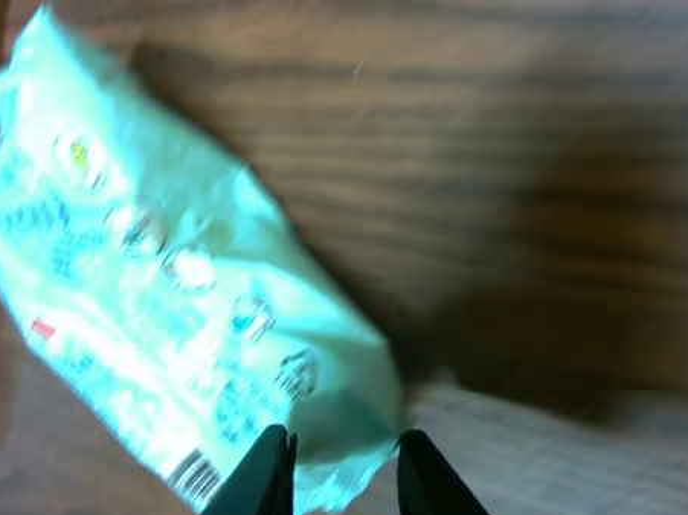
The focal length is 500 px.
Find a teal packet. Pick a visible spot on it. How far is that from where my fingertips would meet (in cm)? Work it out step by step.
Where the fingertips would meet: pixel (357, 453), depth ≈ 9.5 cm
Teal packet: pixel (180, 290), depth ≈ 10.4 cm
Forward = object depth − fingertip depth = 10.4 − 9.5 = 0.9 cm
Right of the fingertips ≈ -3.7 cm
Down from the fingertips ≈ -3.1 cm
Straight-line distance = √(forward² + right² + down²) = √(0.9² + (-3.7)² + (-3.1)²) = 4.9 cm
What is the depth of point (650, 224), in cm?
8.9
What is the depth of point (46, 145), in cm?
10.3
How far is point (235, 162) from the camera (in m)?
0.12
